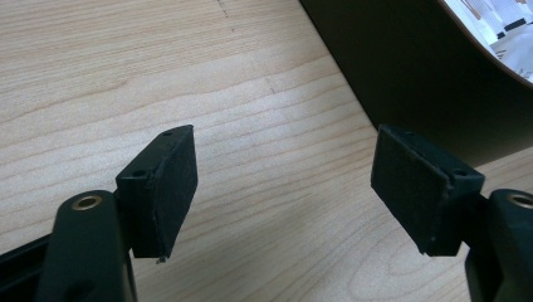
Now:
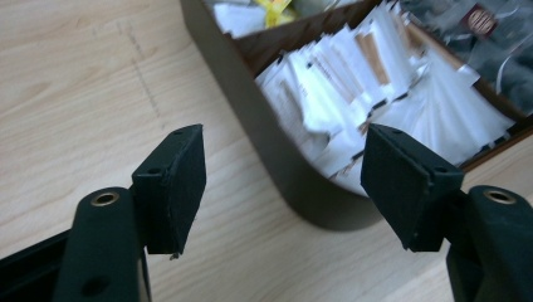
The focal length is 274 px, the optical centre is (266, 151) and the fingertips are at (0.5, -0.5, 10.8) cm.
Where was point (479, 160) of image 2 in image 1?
out of view
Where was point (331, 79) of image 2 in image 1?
out of view
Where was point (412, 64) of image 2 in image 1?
out of view
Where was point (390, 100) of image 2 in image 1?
[527, 21]
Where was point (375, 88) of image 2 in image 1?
[508, 8]
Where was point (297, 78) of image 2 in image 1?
out of view
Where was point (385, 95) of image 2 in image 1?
[521, 15]
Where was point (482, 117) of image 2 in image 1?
out of view
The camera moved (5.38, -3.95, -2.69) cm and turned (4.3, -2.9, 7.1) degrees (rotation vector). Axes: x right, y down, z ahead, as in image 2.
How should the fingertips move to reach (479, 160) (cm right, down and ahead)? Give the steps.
Match in image 1: out of view, so can't triangulate
Depth by eye ≈ 12.3 cm
Right of the camera = (x - centre x) · depth / focal length = (479 - 266) · 12.3 / 274 = 9.6 cm
Down from the camera = (y - centre y) · depth / focal length = (160 - 151) · 12.3 / 274 = 0.4 cm
From the fingertips = (right, down, depth) - fingertips = (9.6, 0.4, 12.3) - (0.5, -0.5, 10.8) = (9.1, 0.9, 1.5) cm
Would the fingertips close on that exact spot? no
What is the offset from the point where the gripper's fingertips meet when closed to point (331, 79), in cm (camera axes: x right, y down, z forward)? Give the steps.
Match in image 1: out of view, so can't triangulate
Depth by eye ≈ 16.9 cm
Right of the camera = (x - centre x) · depth / focal length = (331 - 266) · 16.9 / 274 = 4.0 cm
Down from the camera = (y - centre y) · depth / focal length = (79 - 151) · 16.9 / 274 = -4.4 cm
From the fingertips = (right, down, depth) - fingertips = (4.0, -4.4, 16.9) - (0.5, -0.5, 10.8) = (3.5, -3.9, 6.1) cm
Would the fingertips close on that exact spot? no
